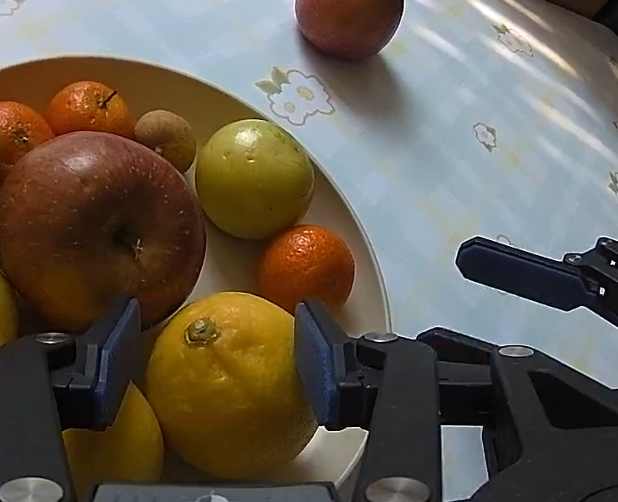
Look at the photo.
The surface at 126,178 is at a depth of 16.5 centimeters.
The additional distance from the camera to the surface at 118,284, beyond the surface at 22,392, is 8.3 centimeters.
Of the surface at 421,243 and the surface at 10,475, the one sitting further away is the surface at 421,243.
